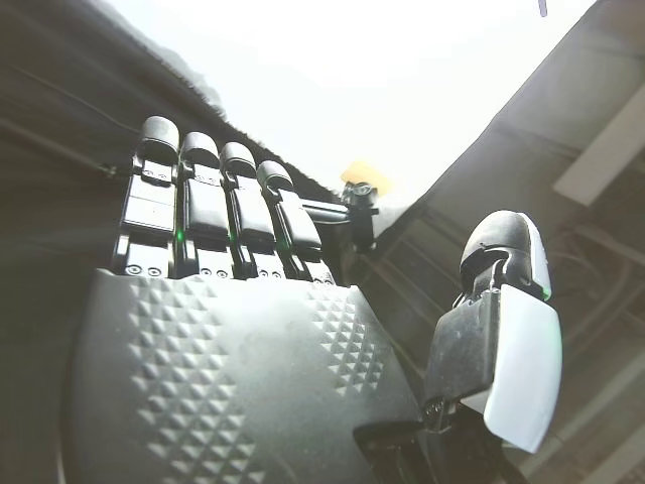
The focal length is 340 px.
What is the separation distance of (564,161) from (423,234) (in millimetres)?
917

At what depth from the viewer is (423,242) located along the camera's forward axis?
229.1 centimetres

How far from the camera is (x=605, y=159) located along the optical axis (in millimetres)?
1654

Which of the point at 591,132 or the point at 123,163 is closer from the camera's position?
the point at 123,163

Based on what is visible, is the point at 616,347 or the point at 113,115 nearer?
the point at 113,115

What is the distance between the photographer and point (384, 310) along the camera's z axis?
95.35 inches

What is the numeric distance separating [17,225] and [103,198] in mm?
133

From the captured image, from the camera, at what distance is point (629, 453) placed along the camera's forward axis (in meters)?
1.611

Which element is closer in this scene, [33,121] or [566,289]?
[33,121]

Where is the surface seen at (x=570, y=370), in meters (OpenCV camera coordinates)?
(1.423, 0.625, 1.967)

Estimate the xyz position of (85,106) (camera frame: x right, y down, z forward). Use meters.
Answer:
(-0.385, -0.248, 0.507)

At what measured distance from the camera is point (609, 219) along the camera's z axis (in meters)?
1.871

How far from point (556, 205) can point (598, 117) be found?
54.2 cm

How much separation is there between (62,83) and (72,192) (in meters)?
0.160

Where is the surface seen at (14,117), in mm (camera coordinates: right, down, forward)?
(-444, -207, 447)

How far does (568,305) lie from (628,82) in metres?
1.300

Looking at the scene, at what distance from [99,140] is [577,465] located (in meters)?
2.600

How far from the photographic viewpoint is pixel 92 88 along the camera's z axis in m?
0.503

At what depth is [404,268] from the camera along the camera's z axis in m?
2.350

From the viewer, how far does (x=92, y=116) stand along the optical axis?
51.6 cm

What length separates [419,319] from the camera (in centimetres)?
229.4
